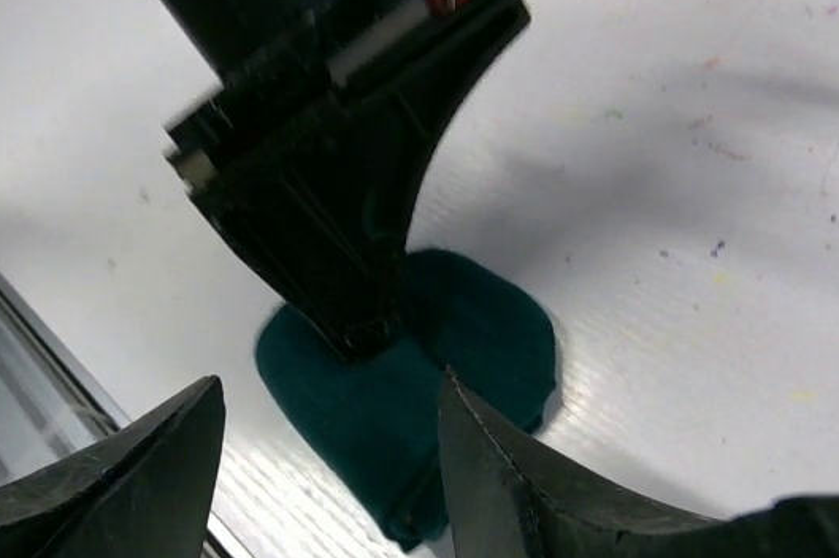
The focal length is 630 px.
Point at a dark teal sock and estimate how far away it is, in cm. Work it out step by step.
Pixel: (365, 416)
Edge pixels: (320, 455), (518, 288)
Span in the image = √((518 − 320)² + (455 − 288)²) = 259 px
Real span ≈ 8.9 cm
Distance from the camera = focal length × real span ÷ span in the image = 630 × 8.9 ÷ 259 = 21.6 cm
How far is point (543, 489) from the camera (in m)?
0.082
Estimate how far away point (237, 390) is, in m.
0.256
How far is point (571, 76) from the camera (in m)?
0.254
